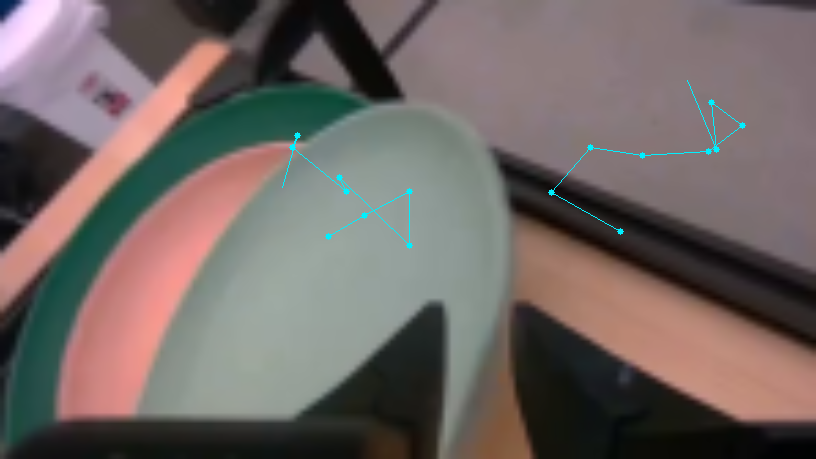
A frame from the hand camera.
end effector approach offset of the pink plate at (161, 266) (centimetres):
16.5
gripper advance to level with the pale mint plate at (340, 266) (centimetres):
8.3
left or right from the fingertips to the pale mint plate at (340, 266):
left
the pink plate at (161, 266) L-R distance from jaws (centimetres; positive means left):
+17.1
